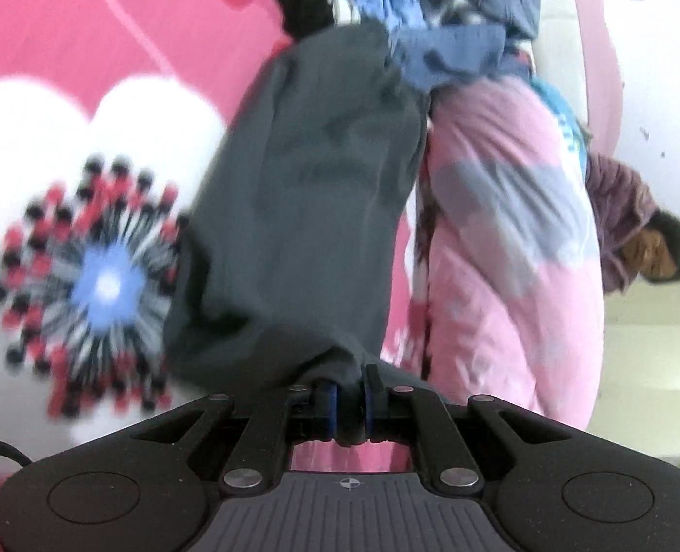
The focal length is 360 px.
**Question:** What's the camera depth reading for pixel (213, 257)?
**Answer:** Pixel (213, 257) sits 19.7 cm from the camera.

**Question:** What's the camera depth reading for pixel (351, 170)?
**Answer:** Pixel (351, 170) sits 32.2 cm from the camera.

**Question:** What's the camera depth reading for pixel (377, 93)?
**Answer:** Pixel (377, 93) sits 31.8 cm from the camera.

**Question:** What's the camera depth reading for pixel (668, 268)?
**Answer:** Pixel (668, 268) sits 67.8 cm from the camera.

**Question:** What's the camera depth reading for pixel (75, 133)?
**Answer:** Pixel (75, 133) sits 13.8 cm from the camera.

